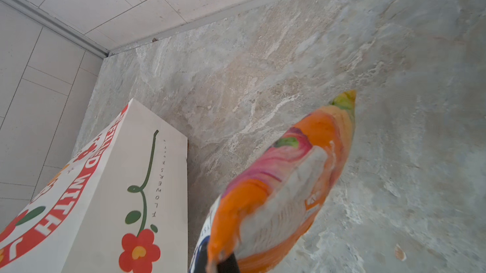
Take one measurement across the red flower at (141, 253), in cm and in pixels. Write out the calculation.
Actual span ≈ 3.5 cm
Endpoints: (123, 250), (159, 256)
Span in the image = √((159 - 123)² + (256 - 250)²) = 36 px
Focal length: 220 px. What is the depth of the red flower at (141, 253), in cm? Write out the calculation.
Distance from the camera = focal length × actual span / span in the image = 220 × 3.5 / 36 = 21.4 cm
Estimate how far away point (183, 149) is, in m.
0.354
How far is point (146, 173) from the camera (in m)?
0.269
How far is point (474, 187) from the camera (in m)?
0.176
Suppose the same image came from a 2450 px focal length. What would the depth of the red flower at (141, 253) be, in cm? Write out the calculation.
Distance from the camera = focal length × actual span / span in the image = 2450 × 3.5 / 36 = 238.2 cm
